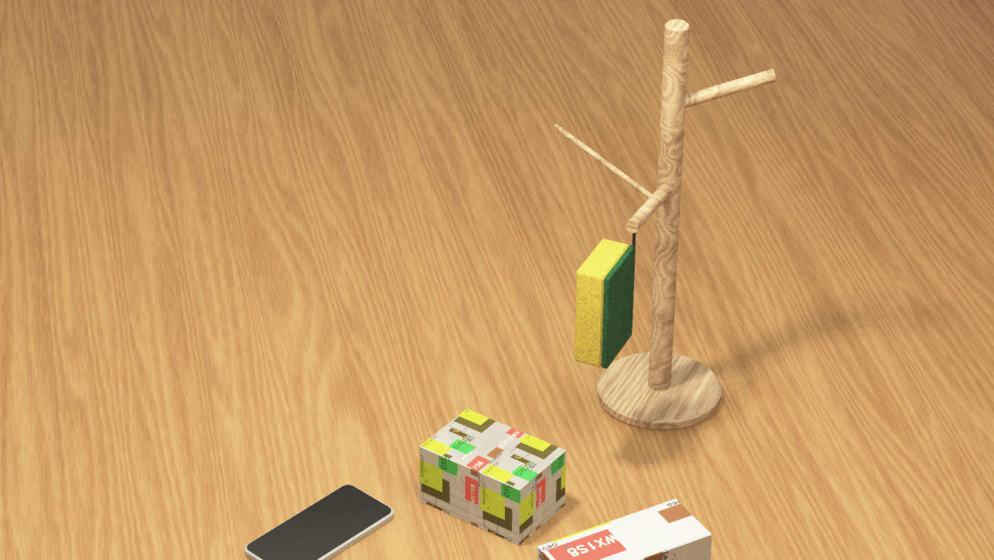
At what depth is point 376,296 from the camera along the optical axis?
8.986 ft

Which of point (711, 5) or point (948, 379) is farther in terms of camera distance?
point (711, 5)

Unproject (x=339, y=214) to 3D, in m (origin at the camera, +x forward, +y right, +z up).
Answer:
(2.897, -0.192, 0.080)

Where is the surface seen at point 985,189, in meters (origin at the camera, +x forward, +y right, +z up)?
(2.956, 0.609, 0.113)

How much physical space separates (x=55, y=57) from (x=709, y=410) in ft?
3.90

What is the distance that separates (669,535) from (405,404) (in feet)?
1.45

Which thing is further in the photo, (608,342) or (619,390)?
(619,390)

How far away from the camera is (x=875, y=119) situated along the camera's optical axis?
3112mm

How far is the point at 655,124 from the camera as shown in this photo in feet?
10.16

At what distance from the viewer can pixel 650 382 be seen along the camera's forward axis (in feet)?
8.39

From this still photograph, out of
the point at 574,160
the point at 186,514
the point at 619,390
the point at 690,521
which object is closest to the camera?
the point at 690,521

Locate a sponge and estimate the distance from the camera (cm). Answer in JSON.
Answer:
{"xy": [604, 303], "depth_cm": 232.7}

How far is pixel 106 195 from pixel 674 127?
2.831 ft

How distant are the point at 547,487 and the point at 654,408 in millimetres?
216

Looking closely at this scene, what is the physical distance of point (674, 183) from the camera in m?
2.42

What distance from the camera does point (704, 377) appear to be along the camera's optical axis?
257.8 cm

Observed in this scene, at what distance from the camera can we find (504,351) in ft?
8.67

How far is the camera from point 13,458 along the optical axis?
2471 millimetres
